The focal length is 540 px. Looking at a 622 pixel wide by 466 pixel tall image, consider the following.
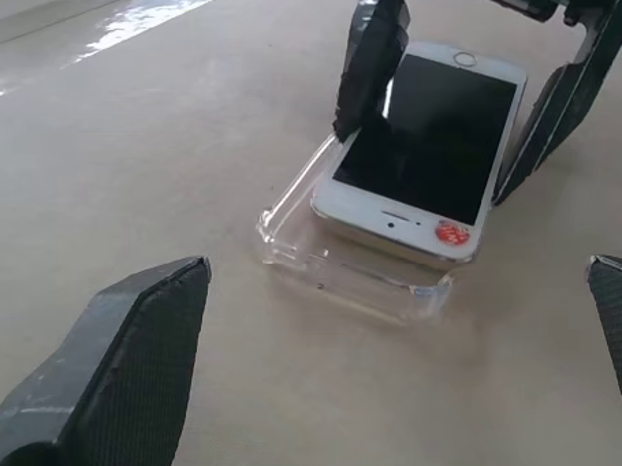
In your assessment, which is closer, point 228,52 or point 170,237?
point 170,237

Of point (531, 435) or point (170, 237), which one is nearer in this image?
point (531, 435)

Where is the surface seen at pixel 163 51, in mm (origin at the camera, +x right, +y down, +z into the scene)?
(-63, -79, 239)

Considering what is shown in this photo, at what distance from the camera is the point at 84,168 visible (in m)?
0.184

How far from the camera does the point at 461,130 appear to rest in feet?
0.667

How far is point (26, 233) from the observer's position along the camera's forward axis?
162 millimetres

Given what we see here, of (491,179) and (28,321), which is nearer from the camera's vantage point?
(28,321)

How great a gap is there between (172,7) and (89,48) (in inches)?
2.01

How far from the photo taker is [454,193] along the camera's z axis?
0.588 feet

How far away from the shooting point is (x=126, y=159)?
0.621ft

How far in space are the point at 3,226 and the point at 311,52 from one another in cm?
14.7

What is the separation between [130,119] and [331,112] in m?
0.077

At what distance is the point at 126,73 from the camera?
0.738ft

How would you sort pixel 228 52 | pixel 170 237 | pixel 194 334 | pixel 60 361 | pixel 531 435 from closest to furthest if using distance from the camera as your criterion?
1. pixel 60 361
2. pixel 194 334
3. pixel 531 435
4. pixel 170 237
5. pixel 228 52

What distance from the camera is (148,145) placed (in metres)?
0.195

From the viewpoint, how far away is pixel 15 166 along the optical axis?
18.2 centimetres

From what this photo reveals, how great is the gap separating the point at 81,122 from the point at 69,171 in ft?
0.089

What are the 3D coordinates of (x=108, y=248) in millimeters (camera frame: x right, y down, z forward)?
(-59, 4, 161)

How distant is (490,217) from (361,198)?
4.8 cm

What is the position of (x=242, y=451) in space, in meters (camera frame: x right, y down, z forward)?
(-0.015, 0.049, 0.121)

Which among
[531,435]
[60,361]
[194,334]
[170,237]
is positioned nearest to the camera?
[60,361]

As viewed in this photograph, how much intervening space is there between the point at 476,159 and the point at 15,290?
151 mm

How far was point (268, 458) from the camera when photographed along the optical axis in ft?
0.396
